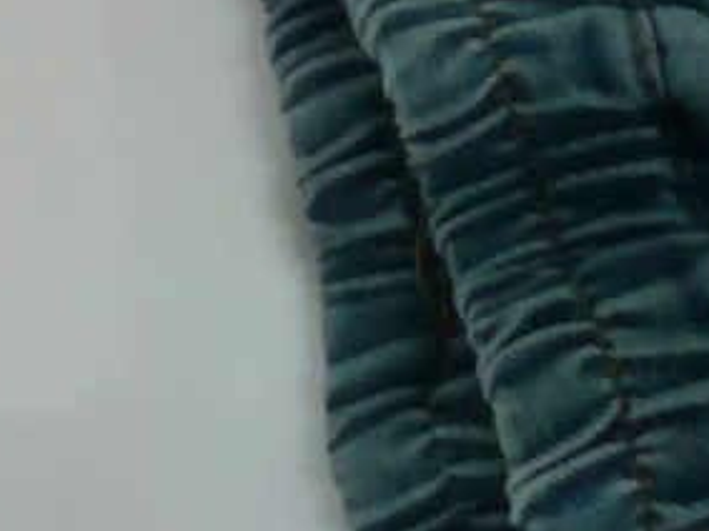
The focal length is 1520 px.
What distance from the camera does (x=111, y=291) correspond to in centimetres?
25.1

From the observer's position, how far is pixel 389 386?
23.9 cm

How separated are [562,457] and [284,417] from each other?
0.050 m

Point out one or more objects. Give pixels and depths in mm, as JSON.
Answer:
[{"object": "ruched waist", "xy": [607, 386], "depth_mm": 214}]

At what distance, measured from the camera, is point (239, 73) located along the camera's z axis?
261mm

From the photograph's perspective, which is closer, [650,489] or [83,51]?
[650,489]

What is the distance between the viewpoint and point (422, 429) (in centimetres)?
23.4

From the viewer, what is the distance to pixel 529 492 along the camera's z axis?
0.698 feet

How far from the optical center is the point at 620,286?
8.77 inches

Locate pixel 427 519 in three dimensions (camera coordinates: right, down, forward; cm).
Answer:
(1.1, 3.9, 23.1)

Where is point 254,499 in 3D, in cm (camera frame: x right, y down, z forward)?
(-1.6, 3.7, 23.8)

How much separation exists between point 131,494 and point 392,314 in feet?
0.163

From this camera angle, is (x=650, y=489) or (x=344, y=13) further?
(x=344, y=13)

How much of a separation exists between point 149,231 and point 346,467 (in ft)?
0.170

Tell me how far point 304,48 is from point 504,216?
49mm

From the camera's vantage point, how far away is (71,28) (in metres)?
0.266

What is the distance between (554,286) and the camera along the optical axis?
0.225 meters
